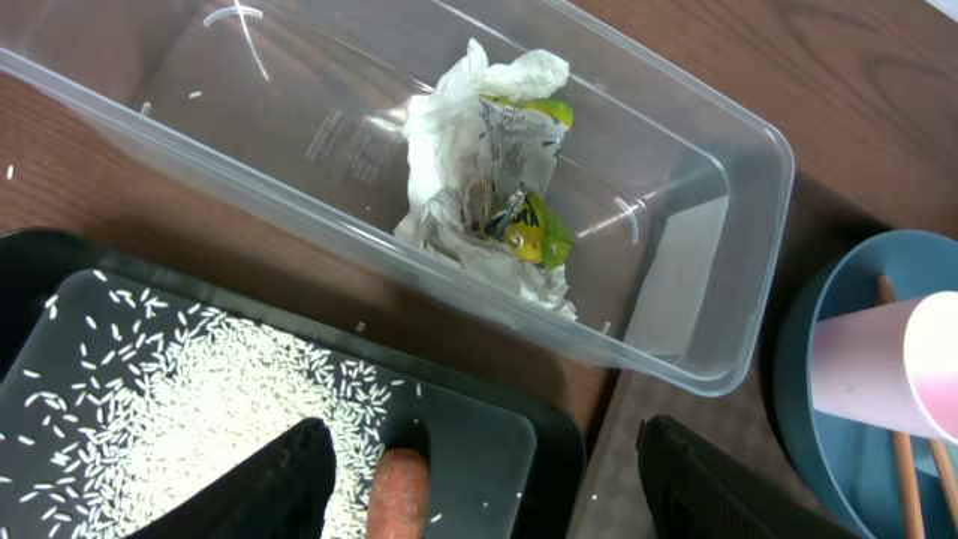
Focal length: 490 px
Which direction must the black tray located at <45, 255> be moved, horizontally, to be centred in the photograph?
right
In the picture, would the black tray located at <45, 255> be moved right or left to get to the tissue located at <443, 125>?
right
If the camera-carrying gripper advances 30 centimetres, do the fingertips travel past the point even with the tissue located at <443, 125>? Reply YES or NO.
YES
